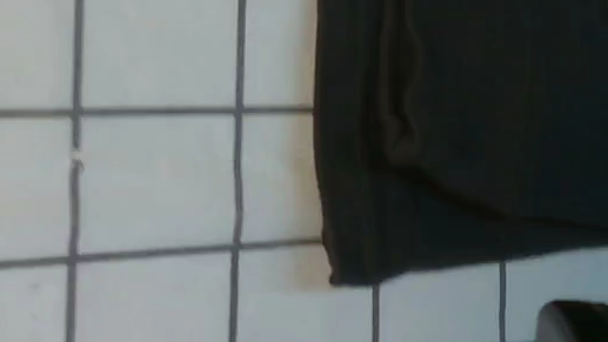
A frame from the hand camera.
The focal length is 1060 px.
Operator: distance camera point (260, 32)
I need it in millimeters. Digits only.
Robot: 294
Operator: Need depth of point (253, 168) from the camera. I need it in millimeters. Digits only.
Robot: 298
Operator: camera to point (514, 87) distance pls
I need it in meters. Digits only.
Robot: 0.333
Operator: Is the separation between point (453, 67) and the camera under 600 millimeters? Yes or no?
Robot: Yes
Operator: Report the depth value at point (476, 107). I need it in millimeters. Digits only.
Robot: 327
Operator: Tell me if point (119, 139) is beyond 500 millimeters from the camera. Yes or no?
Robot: No
